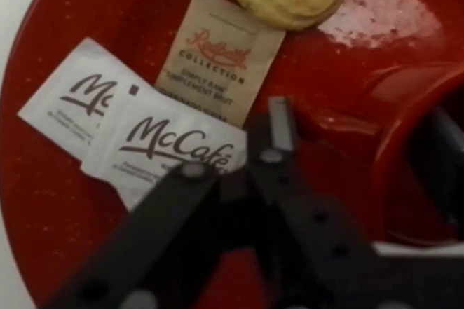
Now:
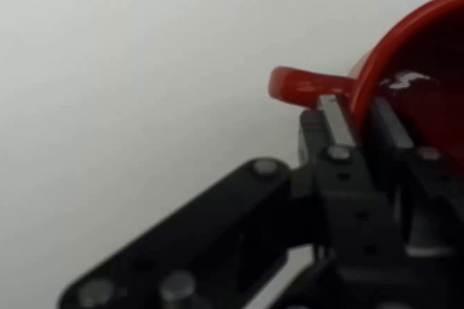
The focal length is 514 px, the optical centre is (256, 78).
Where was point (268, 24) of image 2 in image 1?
out of view
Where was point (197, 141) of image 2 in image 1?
out of view
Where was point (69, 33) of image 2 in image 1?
out of view
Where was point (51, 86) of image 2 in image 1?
out of view
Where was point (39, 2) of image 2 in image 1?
out of view
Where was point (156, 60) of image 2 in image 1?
out of view
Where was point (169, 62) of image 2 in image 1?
out of view
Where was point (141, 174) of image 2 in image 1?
out of view
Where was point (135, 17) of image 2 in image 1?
out of view
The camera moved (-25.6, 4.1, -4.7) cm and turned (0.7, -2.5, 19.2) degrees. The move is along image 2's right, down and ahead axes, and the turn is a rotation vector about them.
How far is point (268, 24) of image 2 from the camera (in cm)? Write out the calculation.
In image 1: out of view, so can't triangulate
Estimated depth ≈ 28.6 cm
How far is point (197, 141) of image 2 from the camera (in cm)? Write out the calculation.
In image 1: out of view, so can't triangulate
Estimated depth ≈ 29.1 cm
